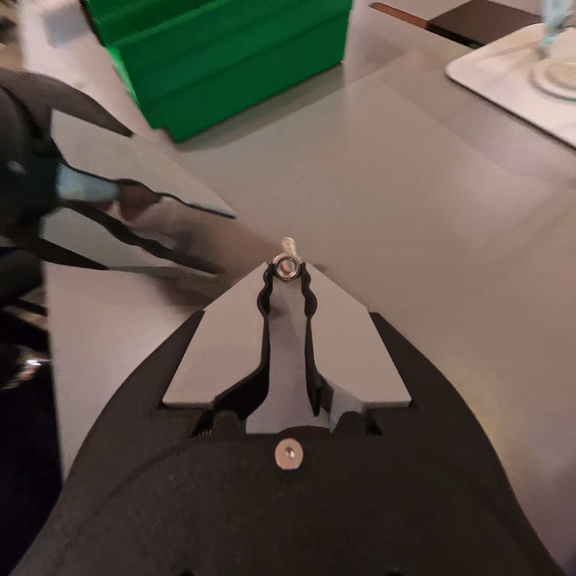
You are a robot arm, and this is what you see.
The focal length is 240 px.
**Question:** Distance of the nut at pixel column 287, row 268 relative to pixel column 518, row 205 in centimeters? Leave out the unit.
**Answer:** 22.1

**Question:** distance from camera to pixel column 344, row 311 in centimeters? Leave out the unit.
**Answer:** 9.5

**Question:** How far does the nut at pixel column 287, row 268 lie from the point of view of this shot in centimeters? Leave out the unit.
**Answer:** 14.4

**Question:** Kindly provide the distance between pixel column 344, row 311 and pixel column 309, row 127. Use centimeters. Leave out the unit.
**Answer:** 28.6

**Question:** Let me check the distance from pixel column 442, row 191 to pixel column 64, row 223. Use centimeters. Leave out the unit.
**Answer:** 29.5

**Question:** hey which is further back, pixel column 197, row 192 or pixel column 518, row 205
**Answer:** pixel column 518, row 205

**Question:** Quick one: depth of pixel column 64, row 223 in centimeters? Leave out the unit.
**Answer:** 14.1

